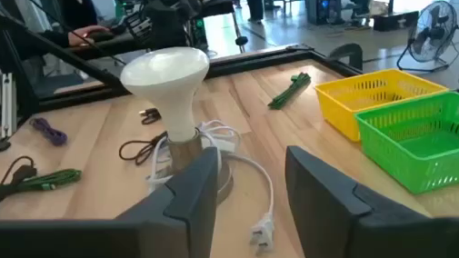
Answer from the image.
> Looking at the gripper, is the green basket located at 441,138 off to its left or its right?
right
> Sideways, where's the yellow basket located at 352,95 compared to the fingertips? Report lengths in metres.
right 0.201m
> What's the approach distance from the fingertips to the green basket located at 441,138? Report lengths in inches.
10.1in
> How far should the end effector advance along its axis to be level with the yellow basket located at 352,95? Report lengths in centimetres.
37.5cm
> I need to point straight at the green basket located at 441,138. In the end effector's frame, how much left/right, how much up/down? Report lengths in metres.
right 0.277m / down 0.119m
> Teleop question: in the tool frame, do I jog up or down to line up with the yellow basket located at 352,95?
down
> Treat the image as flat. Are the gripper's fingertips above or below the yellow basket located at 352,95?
below
